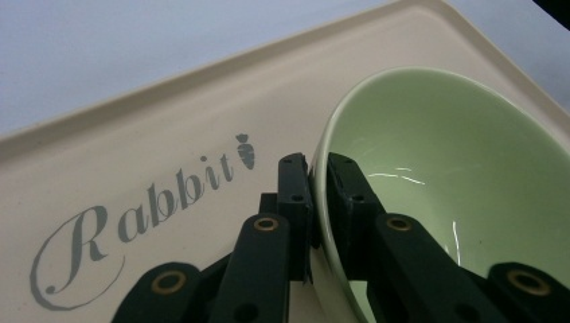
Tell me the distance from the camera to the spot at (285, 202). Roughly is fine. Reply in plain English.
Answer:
Roughly 76 millimeters.
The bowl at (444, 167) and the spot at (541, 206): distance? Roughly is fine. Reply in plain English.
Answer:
That's roughly 44 millimeters.
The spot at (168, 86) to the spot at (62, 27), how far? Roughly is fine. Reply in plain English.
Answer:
68 millimeters or so.
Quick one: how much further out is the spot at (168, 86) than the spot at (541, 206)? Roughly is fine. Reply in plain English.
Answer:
By about 25 millimeters.
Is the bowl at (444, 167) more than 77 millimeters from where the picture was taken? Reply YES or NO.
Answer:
YES
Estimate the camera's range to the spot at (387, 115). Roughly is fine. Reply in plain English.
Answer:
The spot at (387, 115) sits about 137 millimeters away.
